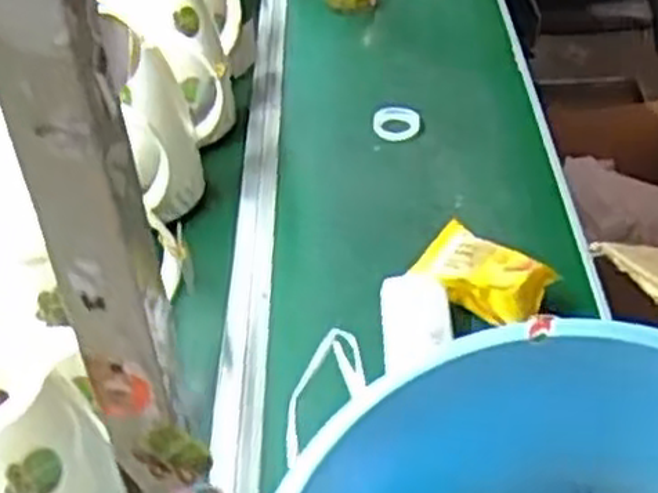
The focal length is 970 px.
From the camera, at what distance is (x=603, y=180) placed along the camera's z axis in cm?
270.1

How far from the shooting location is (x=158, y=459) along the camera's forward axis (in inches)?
18.17

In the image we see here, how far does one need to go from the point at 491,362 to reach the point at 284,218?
67.7cm

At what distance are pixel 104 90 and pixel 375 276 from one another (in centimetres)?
92.0

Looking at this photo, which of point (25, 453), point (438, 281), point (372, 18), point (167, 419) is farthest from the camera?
point (372, 18)

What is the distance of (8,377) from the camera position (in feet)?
2.36

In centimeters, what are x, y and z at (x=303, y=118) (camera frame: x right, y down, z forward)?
(-4.0, -21.1, 159.6)

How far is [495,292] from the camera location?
3.359 ft

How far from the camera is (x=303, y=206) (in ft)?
4.45

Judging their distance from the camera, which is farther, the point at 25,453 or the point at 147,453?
the point at 25,453

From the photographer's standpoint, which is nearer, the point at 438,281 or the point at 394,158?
the point at 438,281

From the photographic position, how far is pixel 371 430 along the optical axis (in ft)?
2.14

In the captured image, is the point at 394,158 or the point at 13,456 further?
the point at 394,158

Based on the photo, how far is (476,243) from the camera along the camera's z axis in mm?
1059

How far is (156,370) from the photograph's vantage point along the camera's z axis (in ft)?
1.41

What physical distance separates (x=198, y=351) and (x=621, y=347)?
0.47m

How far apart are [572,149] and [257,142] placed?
1.53 meters

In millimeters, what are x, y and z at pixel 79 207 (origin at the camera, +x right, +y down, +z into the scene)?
(-91, -14, 365)

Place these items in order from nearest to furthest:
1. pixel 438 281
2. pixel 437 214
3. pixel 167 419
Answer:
1. pixel 167 419
2. pixel 438 281
3. pixel 437 214

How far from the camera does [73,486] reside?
27.22 inches

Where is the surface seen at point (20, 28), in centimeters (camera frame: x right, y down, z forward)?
(-9.7, -6.9, 31.6)

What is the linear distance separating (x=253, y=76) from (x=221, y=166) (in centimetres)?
34.7

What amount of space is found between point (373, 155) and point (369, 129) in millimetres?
68
